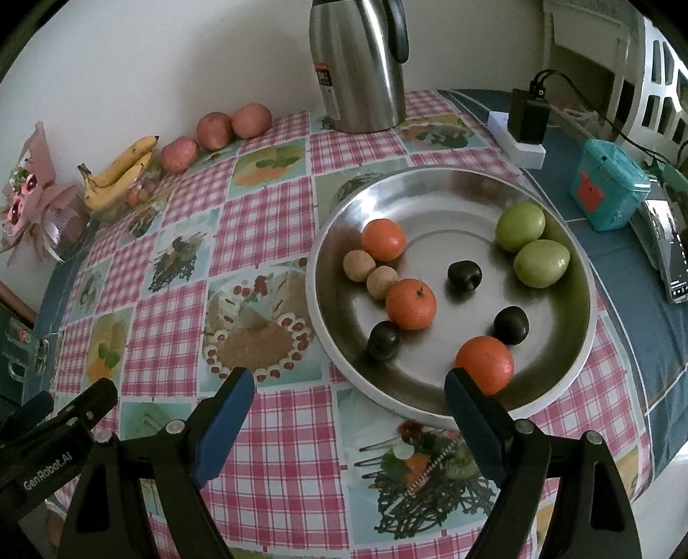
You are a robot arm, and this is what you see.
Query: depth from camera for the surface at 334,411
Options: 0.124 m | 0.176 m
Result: 0.176 m
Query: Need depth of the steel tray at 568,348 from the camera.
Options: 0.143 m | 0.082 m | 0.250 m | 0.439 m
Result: 0.143 m
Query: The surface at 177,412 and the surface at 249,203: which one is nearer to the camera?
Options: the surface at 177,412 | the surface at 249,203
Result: the surface at 177,412
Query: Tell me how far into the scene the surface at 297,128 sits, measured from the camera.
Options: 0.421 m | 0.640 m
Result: 0.421 m
